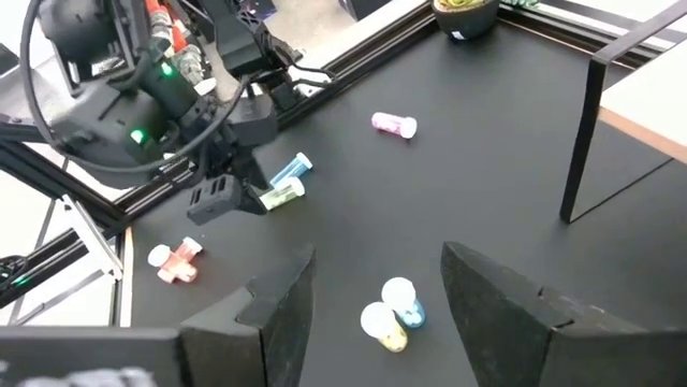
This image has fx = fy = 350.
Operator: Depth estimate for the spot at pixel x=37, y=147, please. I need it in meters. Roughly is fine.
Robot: About 0.51 m from the camera.
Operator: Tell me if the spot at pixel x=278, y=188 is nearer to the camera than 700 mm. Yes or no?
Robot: Yes.
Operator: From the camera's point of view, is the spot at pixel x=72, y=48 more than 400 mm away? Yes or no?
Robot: No.
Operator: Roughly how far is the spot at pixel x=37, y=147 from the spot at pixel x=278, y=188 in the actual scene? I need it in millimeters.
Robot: Straight line: 376 mm.
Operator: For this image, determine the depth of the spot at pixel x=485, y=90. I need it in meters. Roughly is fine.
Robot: It's 0.47 m away.
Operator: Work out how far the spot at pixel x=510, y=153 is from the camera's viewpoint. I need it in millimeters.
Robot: Estimated at 399 mm.
